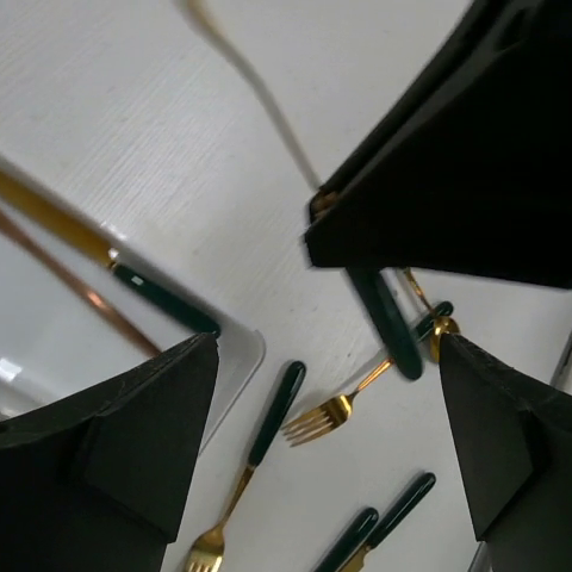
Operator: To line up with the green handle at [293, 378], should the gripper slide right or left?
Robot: left
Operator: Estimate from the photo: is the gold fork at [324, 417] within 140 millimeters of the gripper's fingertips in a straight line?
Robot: no
